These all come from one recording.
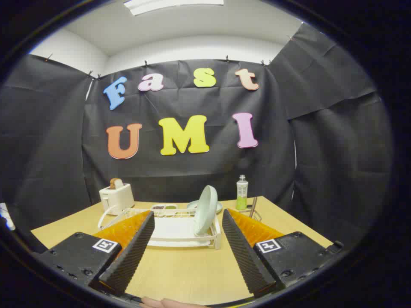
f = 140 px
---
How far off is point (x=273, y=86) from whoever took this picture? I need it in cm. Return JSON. {"estimate_cm": 99.6}
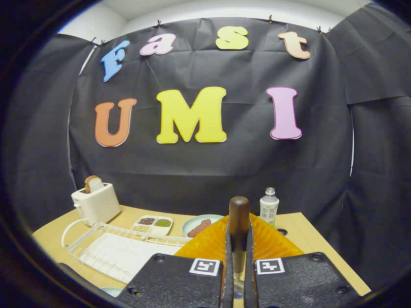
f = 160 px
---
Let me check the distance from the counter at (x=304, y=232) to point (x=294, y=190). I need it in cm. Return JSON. {"estimate_cm": 31.1}
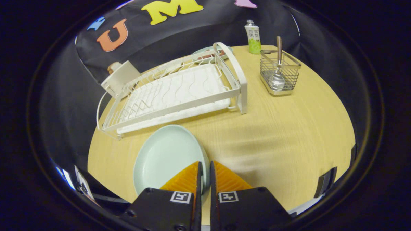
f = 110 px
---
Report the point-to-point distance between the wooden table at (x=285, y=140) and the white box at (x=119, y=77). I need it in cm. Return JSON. {"estimate_cm": 66.5}
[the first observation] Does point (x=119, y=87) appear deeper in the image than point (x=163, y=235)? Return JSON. {"estimate": true}
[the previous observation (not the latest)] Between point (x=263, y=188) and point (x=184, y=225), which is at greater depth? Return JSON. {"estimate": "point (x=263, y=188)"}
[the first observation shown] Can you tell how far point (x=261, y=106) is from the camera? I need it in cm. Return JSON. {"estimate_cm": 98.7}
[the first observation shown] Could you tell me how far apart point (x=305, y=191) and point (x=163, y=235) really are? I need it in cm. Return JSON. {"estimate_cm": 100.6}
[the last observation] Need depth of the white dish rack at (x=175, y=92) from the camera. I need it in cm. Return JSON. {"estimate_cm": 33.1}
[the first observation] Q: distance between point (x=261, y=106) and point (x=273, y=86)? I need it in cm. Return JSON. {"estimate_cm": 32.2}
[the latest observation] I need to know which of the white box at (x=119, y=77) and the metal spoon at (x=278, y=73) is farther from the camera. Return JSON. {"estimate": "white box"}
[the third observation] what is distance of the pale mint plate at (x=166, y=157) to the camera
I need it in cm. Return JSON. {"estimate_cm": 19.5}
